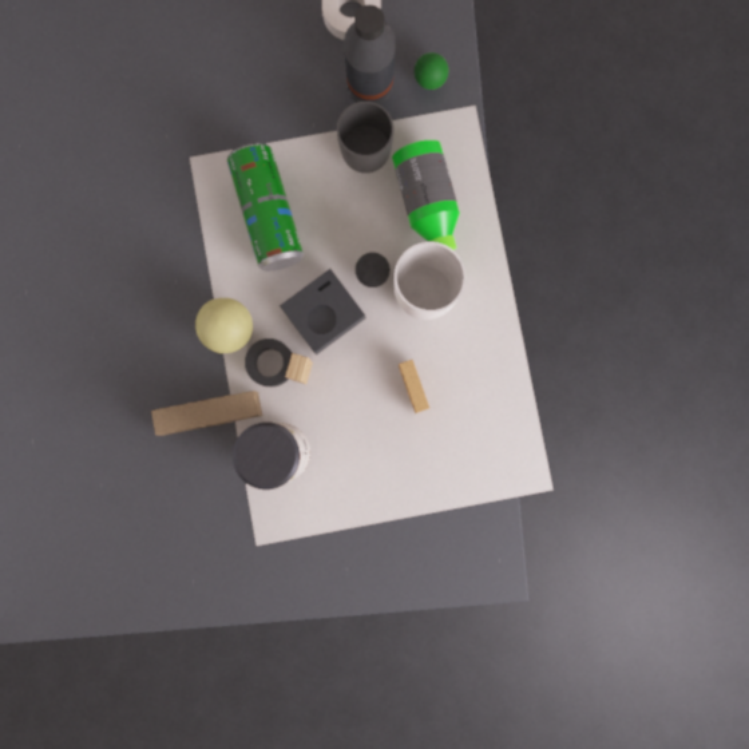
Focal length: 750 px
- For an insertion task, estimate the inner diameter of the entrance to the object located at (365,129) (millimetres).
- ~58 millimeters
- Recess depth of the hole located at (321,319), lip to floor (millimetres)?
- ~7 millimeters
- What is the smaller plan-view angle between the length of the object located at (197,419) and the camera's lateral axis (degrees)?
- ~11 deg
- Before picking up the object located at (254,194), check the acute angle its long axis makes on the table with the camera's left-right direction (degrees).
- ~73 deg
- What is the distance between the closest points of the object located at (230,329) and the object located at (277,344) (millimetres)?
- ~6 millimeters
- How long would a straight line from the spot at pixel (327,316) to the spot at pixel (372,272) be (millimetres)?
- ~72 millimeters
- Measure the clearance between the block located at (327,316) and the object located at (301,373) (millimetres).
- ~9 millimeters
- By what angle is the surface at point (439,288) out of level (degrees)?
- ~0 deg
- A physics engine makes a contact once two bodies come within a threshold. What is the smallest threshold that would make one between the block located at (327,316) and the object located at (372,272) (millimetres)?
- ~17 millimeters
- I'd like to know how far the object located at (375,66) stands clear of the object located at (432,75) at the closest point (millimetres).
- ~24 millimeters
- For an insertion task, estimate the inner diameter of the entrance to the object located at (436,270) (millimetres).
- ~69 millimeters
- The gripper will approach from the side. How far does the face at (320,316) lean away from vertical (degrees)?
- ~89 deg
